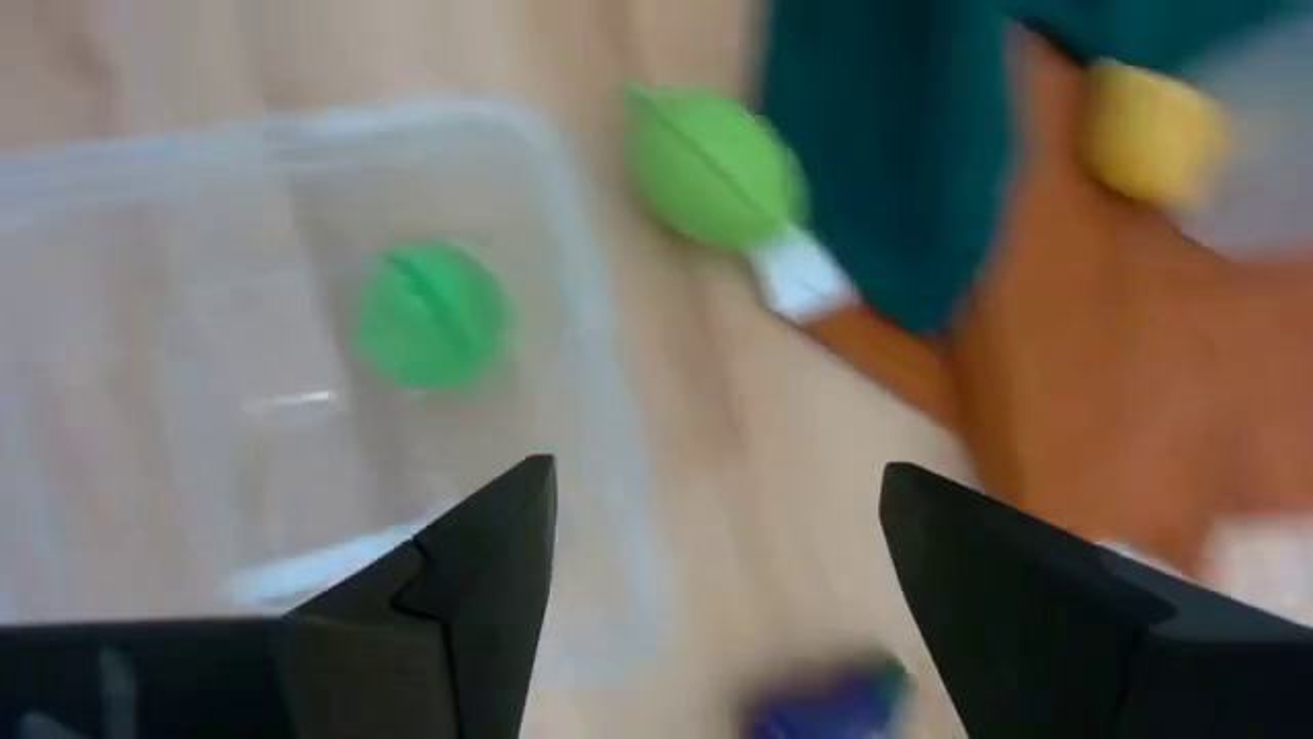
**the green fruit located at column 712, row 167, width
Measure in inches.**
2.5 in

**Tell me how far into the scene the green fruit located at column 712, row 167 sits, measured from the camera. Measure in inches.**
8.9 in

